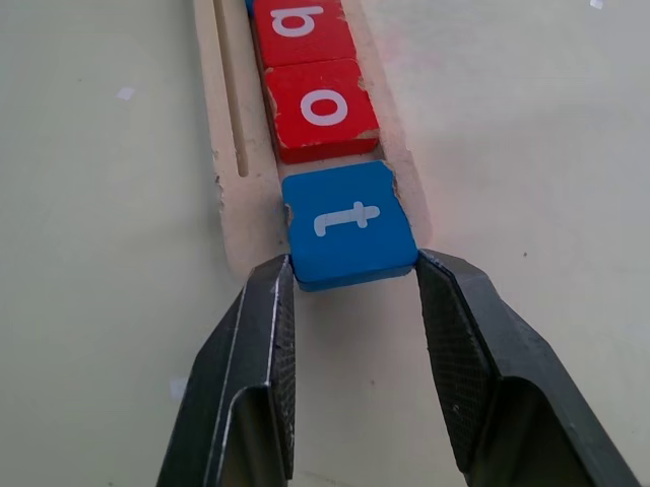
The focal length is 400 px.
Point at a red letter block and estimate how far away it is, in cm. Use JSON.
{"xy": [323, 117], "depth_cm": 12.0}
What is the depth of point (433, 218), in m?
0.123
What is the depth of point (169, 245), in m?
0.117
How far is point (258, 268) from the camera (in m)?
0.089
